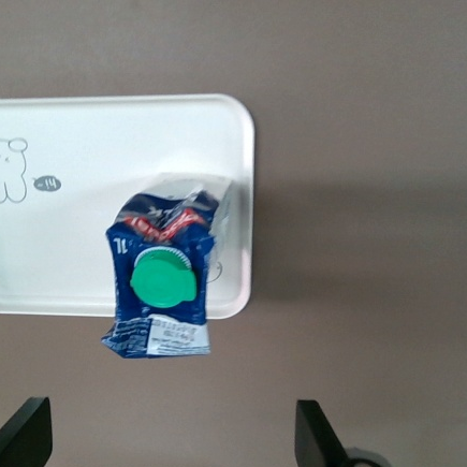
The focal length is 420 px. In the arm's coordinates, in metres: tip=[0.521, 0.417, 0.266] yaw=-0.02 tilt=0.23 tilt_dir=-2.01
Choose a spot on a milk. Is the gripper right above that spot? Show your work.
Milk: pixel (165, 280)
Going straight down, the gripper lands at: (203, 297)
Gap right in the picture ≈ -0.022 m
Gap up in the picture ≈ 0.015 m
Picture right, in the arm's axes = (cos(yaw), sin(yaw)) = (cos(-0.02), sin(-0.02)) = (1.000, -0.020)
Picture up, in the arm's axes = (-sin(yaw), cos(yaw)) = (0.020, 1.000)
Move = gap right × picture right + gap up × picture up = -0.022 × (1.000, -0.020) + 0.015 × (0.020, 1.000) = (-0.022, 0.015) m
New position = tip + move = (0.521, 0.417) + (-0.022, 0.015) = (0.499, 0.432) m
Distance to move = √((-0.022)² + 0.015²) = 0.027 m
Lined up (within 0.02 m)? 0.027 ≥ 0.02, so no
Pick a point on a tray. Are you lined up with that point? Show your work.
Tray: pixel (74, 236)
Going straight down, the gripper lands at: (203, 297)
Gap right in the picture ≈ -0.149 m
Gap up in the picture ≈ -0.006 m, after correcting for the viewing angle (in raw pixels, the point is above the landing spot)
Picture right, in the arm's axes = (cos(yaw), sin(yaw)) = (cos(-0.02), sin(-0.02)) = (1.000, -0.020)
Picture up, in the arm's axes = (-sin(yaw), cos(yaw)) = (0.020, 1.000)
Move = gap right × picture right + gap up × picture up = -0.149 × (1.000, -0.020) + (-0.006) × (0.020, 1.000) = (-0.149, -0.003) m
New position = tip + move = (0.521, 0.417) + (-0.149, -0.003) = (0.372, 0.414) m
Distance to move = √((-0.149)² + (-0.003)²) = 0.149 m
Lined up (within 0.02 m)? 0.149 ≥ 0.02, so no
